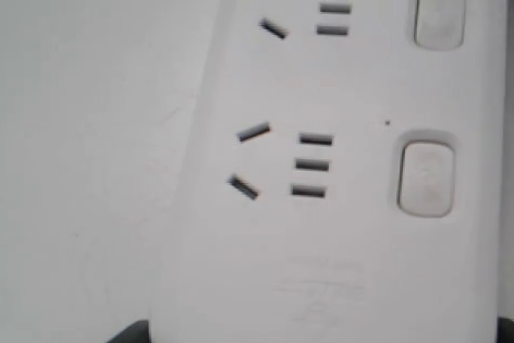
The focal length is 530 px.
[request] How broad is the switch at 427,179 (centimeters)?
[reply] 1.1
[request] what is distance of the power strip to the camera
[centimeters]
[reply] 9.9
